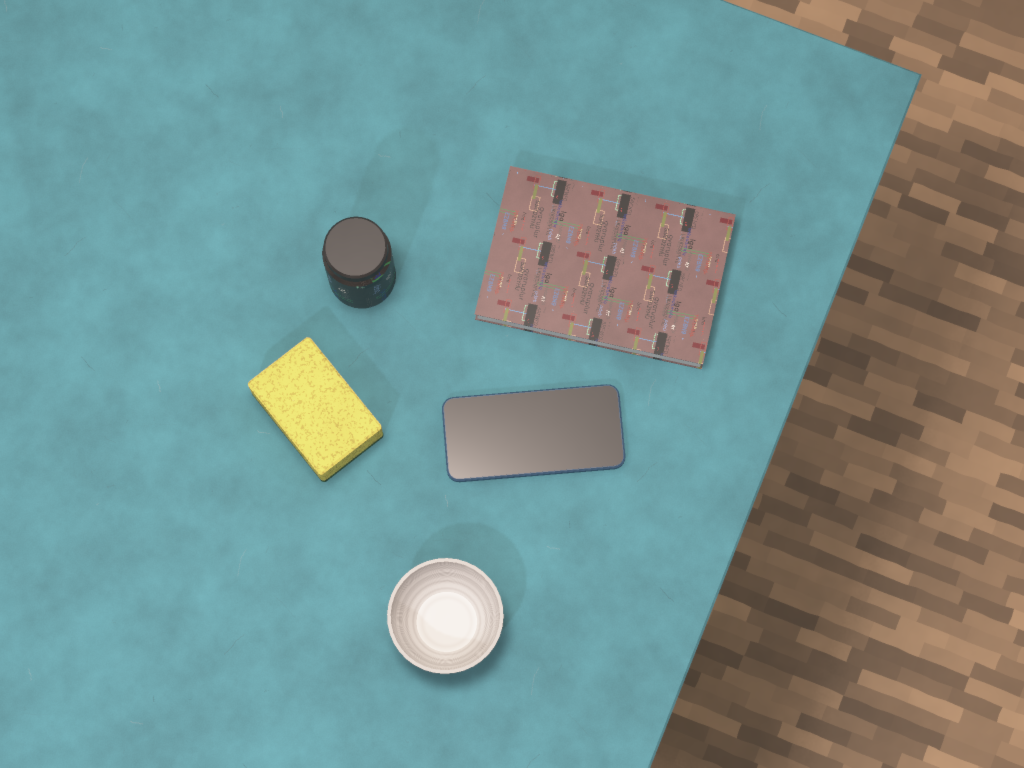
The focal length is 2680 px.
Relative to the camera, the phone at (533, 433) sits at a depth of 2.40m.
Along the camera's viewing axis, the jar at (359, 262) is 2.34m out.
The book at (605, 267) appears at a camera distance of 2.42m.
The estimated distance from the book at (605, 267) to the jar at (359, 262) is 0.23m.
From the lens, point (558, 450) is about 2.39m away.
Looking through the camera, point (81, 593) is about 2.38m away.
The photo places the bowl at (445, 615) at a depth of 2.36m.
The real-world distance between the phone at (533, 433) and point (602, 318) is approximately 0.12m.
